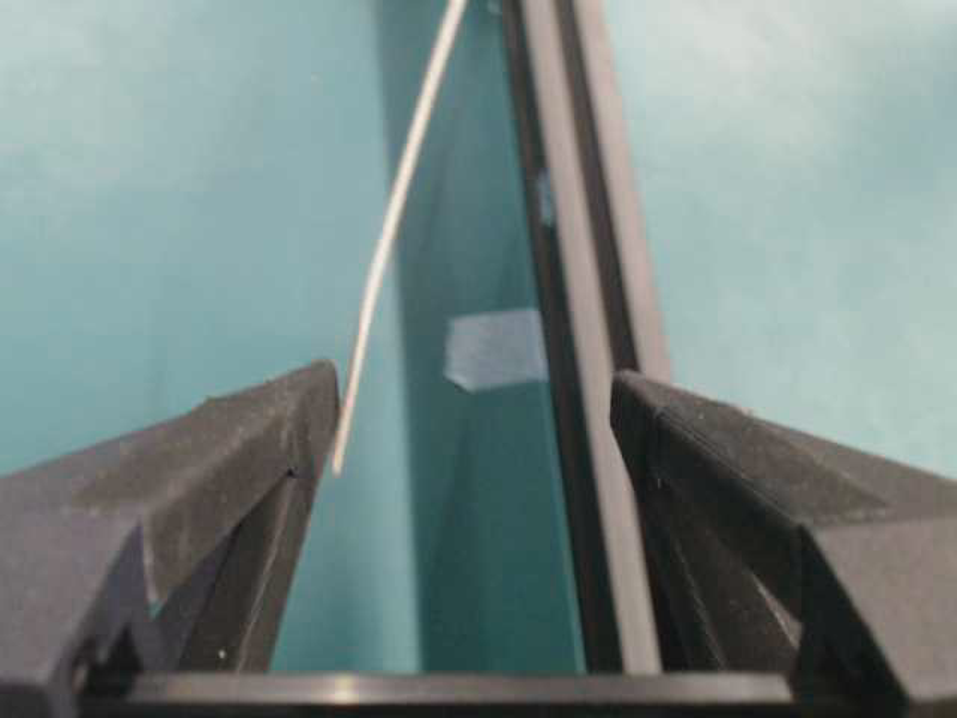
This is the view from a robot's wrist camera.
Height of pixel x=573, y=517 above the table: 2.7cm.
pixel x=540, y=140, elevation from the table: 3.1cm.
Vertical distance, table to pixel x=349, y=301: 0.0cm.
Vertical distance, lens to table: 19.3cm.
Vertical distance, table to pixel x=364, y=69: 0.0cm.
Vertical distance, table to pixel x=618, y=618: 3.7cm.
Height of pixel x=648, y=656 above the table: 3.8cm.
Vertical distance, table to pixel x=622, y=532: 3.6cm.
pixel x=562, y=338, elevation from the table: 3.1cm.
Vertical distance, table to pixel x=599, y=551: 3.4cm.
